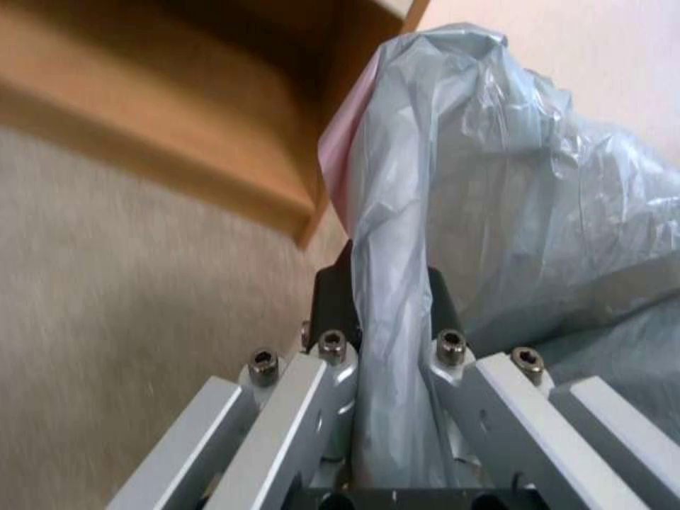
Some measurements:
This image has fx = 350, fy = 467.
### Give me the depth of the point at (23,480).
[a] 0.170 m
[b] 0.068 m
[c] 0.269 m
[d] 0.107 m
[c]

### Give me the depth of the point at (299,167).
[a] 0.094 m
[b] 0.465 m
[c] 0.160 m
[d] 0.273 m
[b]

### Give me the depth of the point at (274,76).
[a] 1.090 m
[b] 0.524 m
[b]

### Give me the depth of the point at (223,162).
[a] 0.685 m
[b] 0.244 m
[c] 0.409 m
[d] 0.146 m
[c]

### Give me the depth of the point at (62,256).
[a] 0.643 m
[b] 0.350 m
[b]

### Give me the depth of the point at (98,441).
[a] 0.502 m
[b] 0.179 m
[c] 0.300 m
[c]

